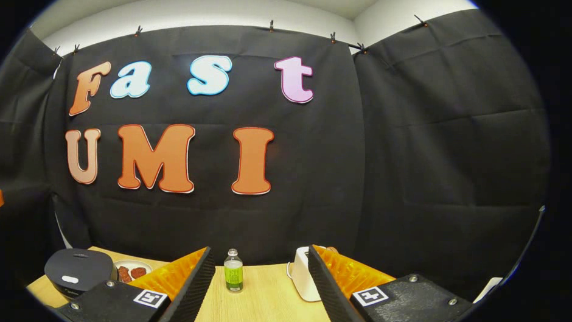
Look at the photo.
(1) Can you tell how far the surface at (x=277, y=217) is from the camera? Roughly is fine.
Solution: The depth is 84 centimetres.
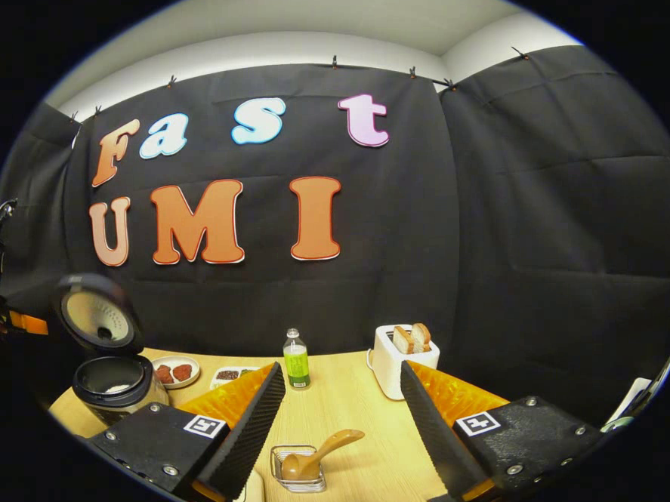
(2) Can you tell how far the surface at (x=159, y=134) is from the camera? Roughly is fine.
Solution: The depth is 67 centimetres.
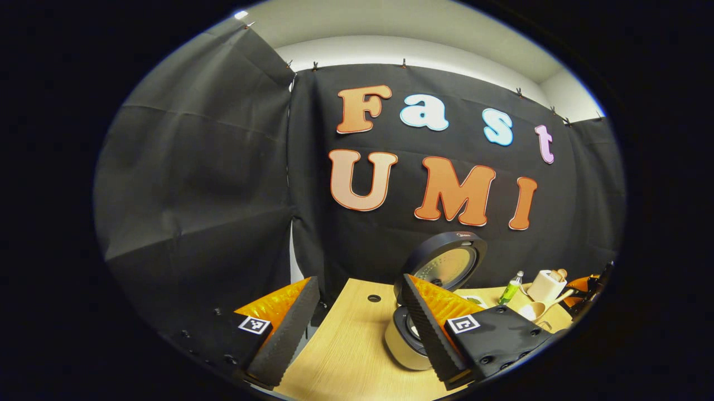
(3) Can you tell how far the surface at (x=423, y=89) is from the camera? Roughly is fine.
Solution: The depth is 71 centimetres.
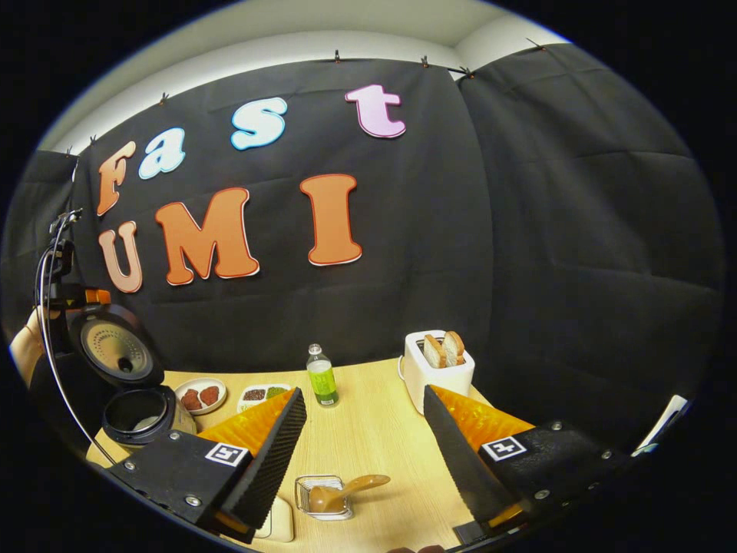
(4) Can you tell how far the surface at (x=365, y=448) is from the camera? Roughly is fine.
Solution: The depth is 39 centimetres.
